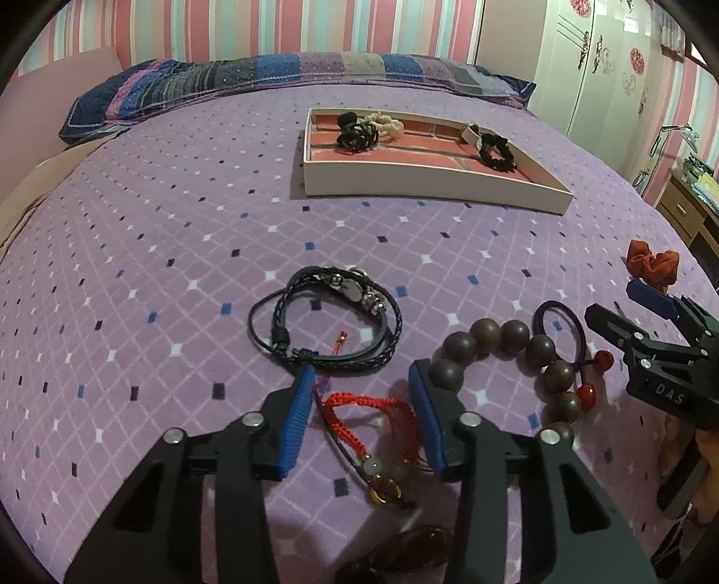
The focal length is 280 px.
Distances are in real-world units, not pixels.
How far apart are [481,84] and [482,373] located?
55.35 inches

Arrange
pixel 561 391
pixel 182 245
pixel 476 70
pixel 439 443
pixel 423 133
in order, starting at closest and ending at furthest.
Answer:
pixel 439 443, pixel 561 391, pixel 182 245, pixel 423 133, pixel 476 70

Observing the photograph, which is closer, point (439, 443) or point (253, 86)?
point (439, 443)

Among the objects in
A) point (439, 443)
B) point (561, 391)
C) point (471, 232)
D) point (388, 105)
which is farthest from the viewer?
point (388, 105)

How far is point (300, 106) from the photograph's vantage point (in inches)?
19.65

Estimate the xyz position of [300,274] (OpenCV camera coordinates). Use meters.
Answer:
(-0.034, -0.012, 0.158)

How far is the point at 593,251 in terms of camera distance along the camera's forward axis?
23.1 centimetres

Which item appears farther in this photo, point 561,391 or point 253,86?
point 253,86

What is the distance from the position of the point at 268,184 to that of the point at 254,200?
33 mm

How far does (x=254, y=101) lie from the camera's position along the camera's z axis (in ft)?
1.92

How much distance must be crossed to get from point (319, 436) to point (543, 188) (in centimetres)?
32.6

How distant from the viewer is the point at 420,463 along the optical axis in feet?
0.35

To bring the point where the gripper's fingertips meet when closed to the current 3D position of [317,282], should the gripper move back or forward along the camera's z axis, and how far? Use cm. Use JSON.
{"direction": "forward", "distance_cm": 3.3}

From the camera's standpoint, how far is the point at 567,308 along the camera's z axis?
16.1cm

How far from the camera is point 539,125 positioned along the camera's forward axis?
78.2 cm

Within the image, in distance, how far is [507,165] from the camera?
336mm

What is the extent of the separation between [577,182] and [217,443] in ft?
2.08

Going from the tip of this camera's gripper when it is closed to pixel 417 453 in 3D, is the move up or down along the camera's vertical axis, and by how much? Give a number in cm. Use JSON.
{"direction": "down", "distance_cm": 3.6}

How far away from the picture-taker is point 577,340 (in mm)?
149

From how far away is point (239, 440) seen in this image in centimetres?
6.3

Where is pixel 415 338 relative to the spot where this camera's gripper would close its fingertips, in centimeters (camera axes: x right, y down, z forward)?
(3.0, -1.1, 1.9)

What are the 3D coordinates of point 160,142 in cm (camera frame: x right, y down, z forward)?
(-41.6, -31.8, 39.6)

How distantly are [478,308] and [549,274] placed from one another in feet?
0.30

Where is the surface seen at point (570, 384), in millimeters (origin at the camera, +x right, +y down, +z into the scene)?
(118, 50, 116)

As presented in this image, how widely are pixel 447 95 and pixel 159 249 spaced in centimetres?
110.1

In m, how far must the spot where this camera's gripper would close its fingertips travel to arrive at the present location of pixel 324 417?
0.03

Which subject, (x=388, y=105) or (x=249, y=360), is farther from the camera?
(x=388, y=105)
